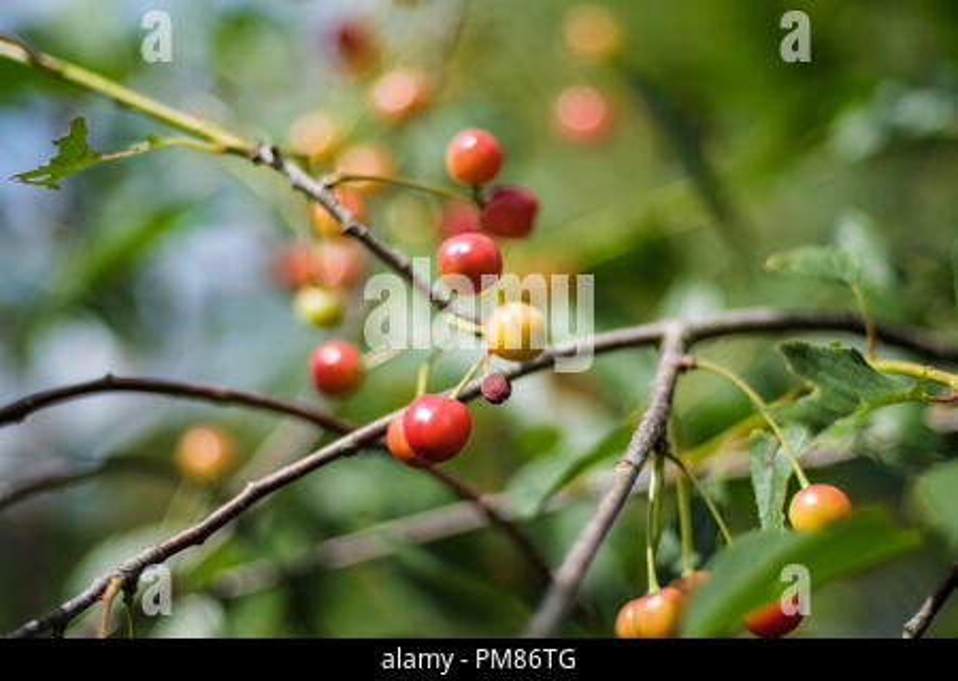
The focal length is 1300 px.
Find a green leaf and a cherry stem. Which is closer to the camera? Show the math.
Green leaf: at (778, 552), depth ≈ 16.0 cm
Cherry stem: at (394, 181), depth ≈ 21.4 cm
Comparison: 16.0 < 21.4
Closer: green leaf
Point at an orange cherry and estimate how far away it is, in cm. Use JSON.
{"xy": [652, 616], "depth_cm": 18.2}
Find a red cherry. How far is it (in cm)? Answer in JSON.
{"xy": [437, 426], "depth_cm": 18.9}
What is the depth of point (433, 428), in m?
0.19
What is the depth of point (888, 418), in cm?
25.1
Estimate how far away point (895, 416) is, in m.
0.25
